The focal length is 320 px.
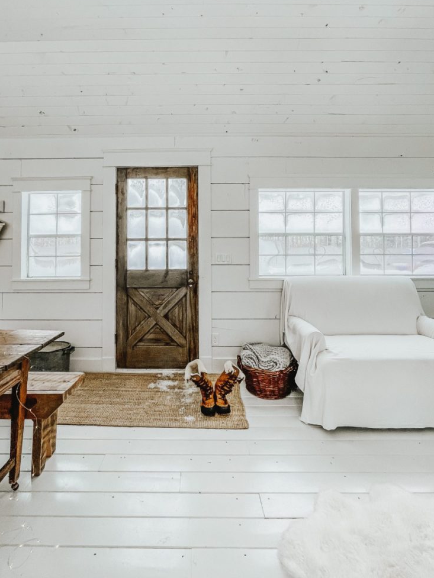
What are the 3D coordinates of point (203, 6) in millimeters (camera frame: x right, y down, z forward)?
(-85, -1843, 2100)

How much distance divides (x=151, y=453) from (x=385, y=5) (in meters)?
3.13

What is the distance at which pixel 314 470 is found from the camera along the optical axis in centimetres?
154

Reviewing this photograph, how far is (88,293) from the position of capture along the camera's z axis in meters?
3.12

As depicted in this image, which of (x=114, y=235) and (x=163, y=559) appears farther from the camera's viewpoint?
(x=114, y=235)

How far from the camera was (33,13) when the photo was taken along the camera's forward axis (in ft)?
7.01

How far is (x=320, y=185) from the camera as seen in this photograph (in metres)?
3.09

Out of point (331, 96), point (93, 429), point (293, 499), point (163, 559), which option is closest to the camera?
point (163, 559)

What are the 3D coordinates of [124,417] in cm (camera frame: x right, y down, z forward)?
(-61, 85, 209)

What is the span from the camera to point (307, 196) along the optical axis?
10.5ft

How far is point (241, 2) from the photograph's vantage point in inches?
81.9

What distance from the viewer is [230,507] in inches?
50.9

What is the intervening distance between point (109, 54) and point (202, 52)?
70 cm

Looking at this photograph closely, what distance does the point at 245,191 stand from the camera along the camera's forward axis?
309 cm

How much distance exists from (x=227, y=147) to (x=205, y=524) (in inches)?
116

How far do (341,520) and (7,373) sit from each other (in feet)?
4.63

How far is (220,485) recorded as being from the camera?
1.43 metres

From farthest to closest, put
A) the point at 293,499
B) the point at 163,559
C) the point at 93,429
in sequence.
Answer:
the point at 93,429
the point at 293,499
the point at 163,559

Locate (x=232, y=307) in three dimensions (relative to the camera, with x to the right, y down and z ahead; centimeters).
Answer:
(15, 19, 310)

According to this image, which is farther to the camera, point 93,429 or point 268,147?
point 268,147

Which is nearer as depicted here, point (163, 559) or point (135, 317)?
point (163, 559)

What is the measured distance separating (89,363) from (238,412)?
1.67 m

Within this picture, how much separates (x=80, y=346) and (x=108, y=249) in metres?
0.99
